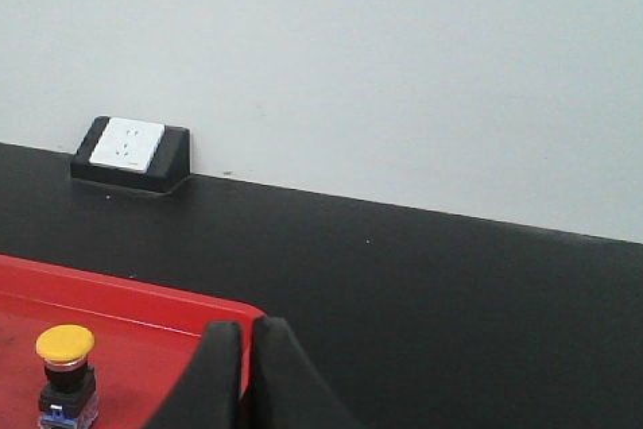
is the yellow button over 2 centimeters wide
yes
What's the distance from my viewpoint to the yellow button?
45.6 centimeters
